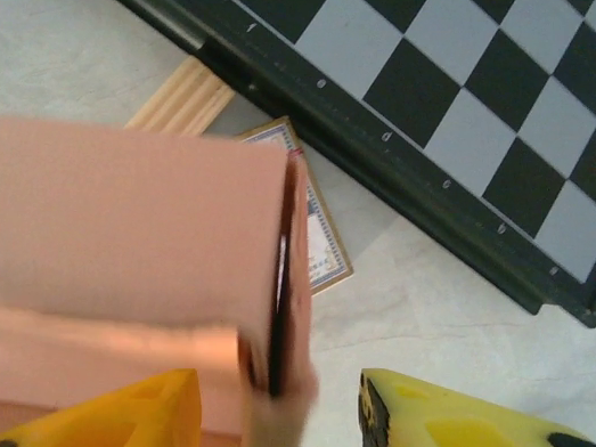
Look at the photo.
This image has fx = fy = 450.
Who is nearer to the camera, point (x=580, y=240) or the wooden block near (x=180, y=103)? The wooden block near (x=180, y=103).
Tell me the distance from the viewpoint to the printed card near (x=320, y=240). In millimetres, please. 228 mm.
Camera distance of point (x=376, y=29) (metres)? 0.214 m.
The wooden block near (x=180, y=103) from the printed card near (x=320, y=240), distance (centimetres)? 9.6 cm.
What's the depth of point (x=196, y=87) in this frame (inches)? 8.4 in.
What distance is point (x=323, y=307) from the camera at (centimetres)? 24.7 cm.
